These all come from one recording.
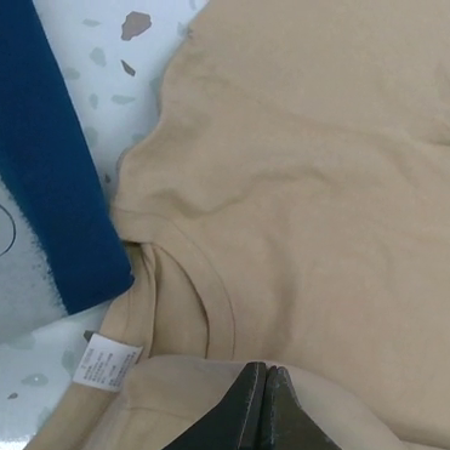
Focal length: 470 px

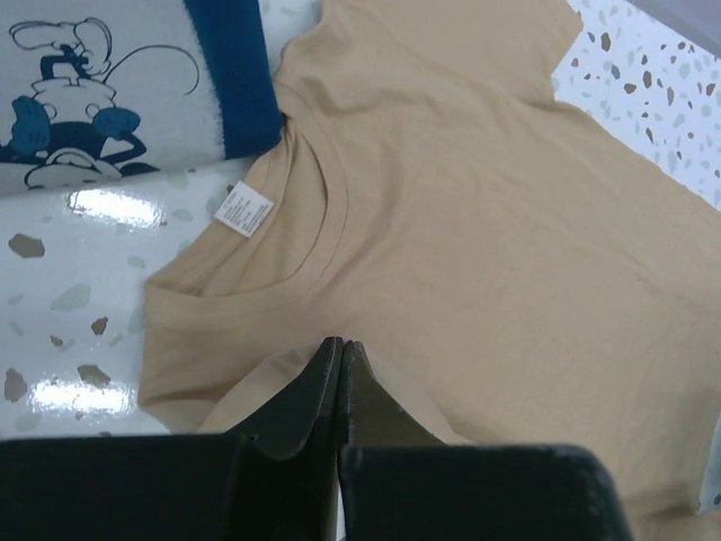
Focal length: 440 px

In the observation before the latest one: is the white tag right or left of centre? Left
